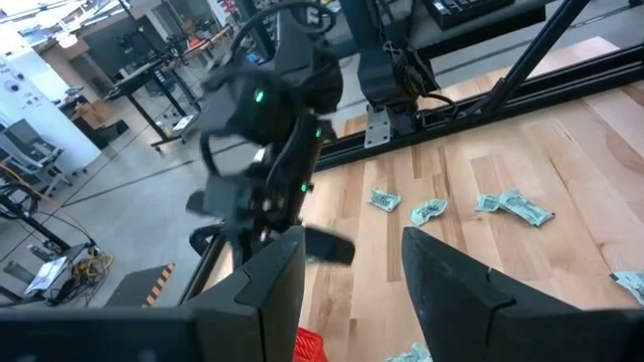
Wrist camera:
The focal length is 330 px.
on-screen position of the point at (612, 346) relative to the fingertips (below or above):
below
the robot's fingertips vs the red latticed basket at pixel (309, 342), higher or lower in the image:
higher
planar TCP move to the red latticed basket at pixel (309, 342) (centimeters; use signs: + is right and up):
(-3, -21)
